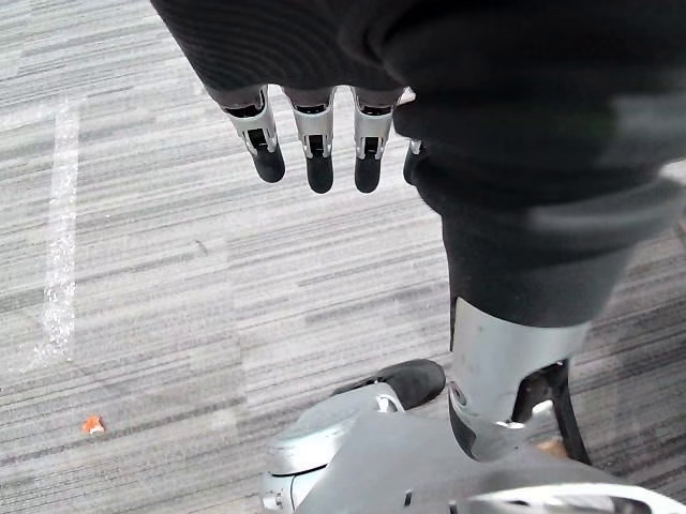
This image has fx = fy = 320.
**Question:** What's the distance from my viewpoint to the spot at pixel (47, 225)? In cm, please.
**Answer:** 67.2

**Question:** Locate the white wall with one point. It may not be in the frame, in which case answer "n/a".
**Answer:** n/a

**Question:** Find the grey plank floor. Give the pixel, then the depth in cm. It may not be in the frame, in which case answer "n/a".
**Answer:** (130, 268), 62.7 cm

